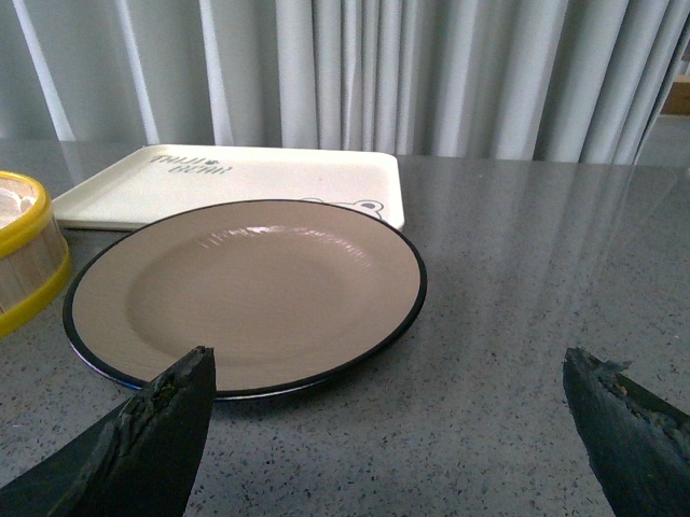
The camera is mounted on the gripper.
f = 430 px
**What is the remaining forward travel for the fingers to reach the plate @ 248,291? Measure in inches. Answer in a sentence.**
The gripper's remaining advance to be level with the plate @ 248,291 is 7.4 inches.

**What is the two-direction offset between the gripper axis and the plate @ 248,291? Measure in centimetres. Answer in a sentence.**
To line the gripper up with the plate @ 248,291 in its own frame, it should move 8.0 centimetres left and 10.7 centimetres down.

